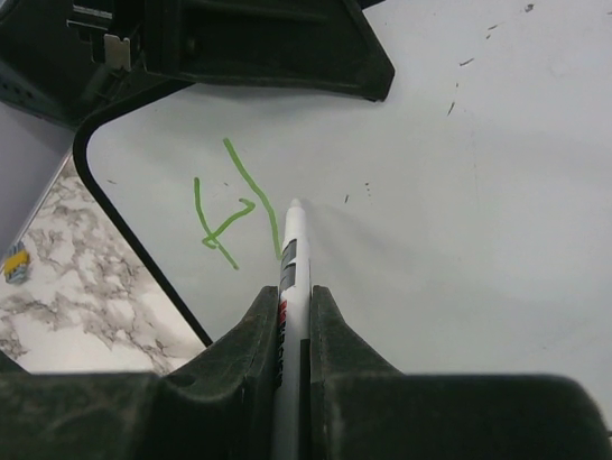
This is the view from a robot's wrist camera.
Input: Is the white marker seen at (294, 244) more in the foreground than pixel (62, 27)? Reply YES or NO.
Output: YES
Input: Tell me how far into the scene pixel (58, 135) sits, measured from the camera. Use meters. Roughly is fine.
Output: Pixel (58, 135) sits about 0.63 meters away.
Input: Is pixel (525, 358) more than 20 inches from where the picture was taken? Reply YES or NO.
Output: NO
